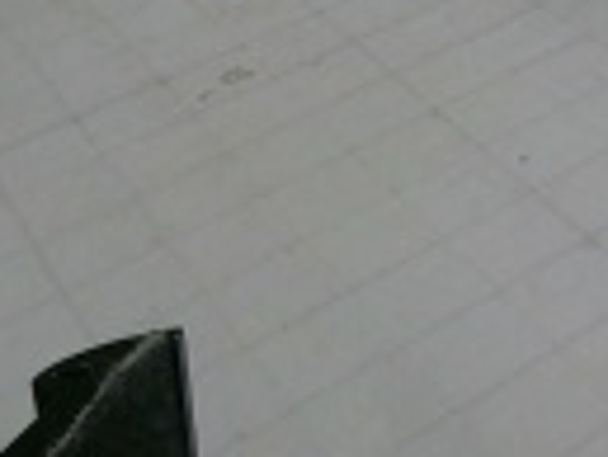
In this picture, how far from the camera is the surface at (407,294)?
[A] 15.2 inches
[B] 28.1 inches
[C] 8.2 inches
C
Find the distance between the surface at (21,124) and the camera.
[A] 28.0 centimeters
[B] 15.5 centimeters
A
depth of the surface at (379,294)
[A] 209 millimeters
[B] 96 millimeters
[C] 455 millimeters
A
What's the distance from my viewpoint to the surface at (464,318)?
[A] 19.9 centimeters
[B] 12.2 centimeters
A
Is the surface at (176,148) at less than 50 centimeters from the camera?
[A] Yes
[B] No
A
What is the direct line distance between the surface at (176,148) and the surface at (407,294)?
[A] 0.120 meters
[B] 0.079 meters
B
